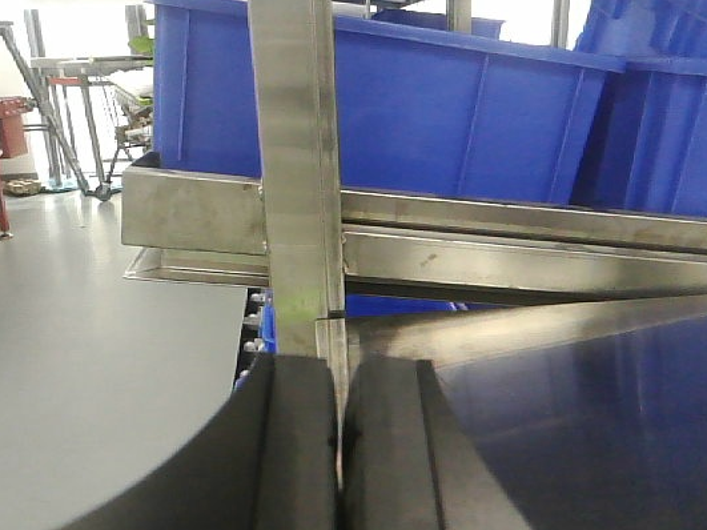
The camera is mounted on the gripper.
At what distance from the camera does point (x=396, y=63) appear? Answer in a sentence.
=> The depth is 62.1 cm.
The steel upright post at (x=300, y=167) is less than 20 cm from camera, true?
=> Nope
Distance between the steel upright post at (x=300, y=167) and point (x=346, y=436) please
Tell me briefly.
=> Looks like 42.7 cm.
